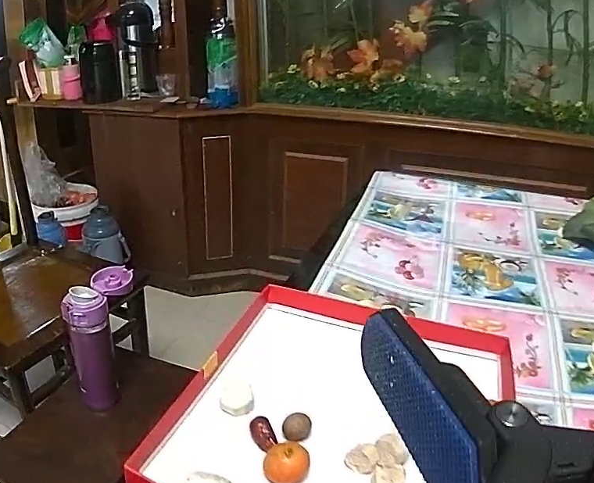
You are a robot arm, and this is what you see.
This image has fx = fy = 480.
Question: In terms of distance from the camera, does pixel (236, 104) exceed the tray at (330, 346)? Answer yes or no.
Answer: yes

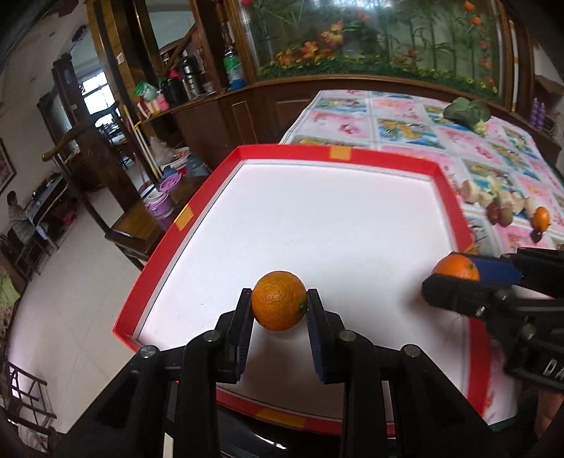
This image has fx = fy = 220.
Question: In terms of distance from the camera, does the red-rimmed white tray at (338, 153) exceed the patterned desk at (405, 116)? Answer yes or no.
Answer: no

